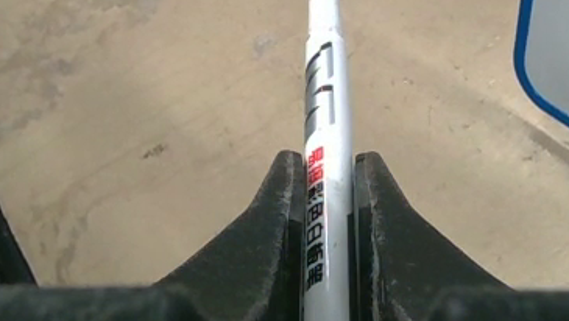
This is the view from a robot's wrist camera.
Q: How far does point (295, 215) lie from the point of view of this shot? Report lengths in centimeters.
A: 11.3 centimeters
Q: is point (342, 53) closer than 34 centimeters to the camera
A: yes
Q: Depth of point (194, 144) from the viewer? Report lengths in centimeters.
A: 38.4 centimeters
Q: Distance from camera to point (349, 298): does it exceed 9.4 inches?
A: no
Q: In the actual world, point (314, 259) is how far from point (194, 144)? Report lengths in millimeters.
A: 279 millimeters
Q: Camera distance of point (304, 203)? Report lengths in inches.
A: 4.9 inches
